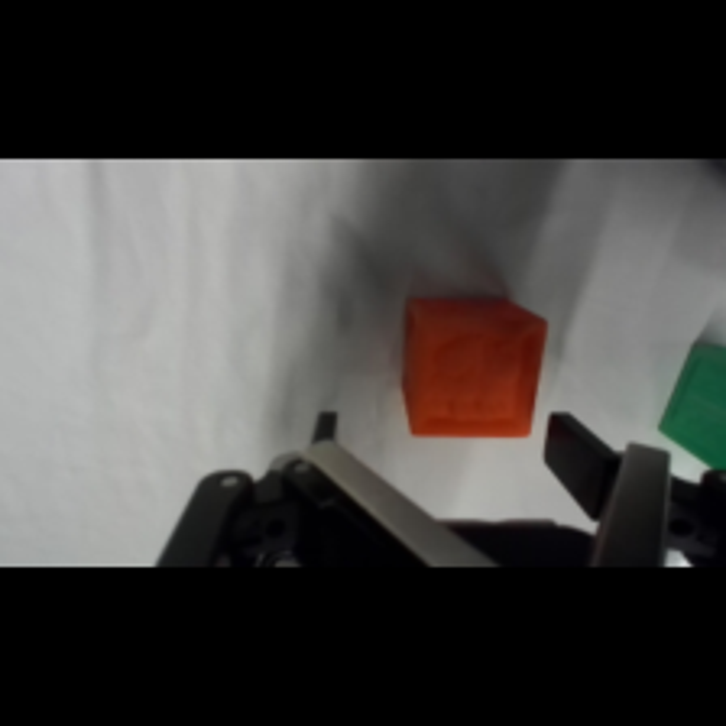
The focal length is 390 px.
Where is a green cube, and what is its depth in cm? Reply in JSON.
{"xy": [695, 419], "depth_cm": 21.1}
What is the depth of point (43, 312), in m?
0.22
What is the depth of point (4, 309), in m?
0.22
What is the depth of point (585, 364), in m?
0.22
